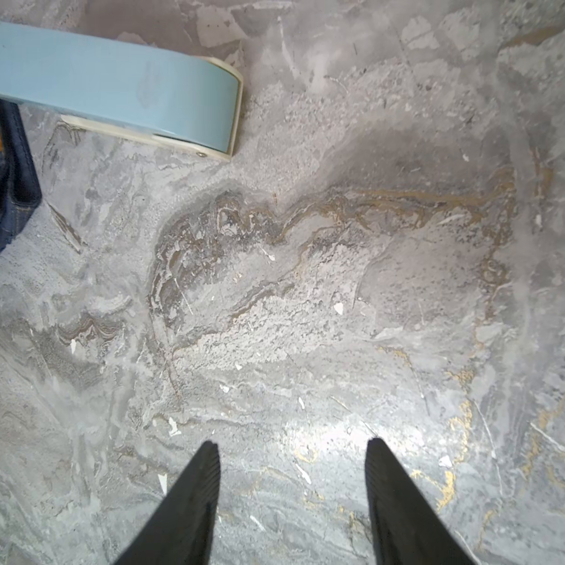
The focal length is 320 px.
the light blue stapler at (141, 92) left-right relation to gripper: Left.
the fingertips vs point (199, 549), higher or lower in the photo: Higher.
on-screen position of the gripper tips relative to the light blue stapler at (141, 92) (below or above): Below.
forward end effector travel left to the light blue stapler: 10.1 centimeters.
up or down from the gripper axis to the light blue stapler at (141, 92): Up.
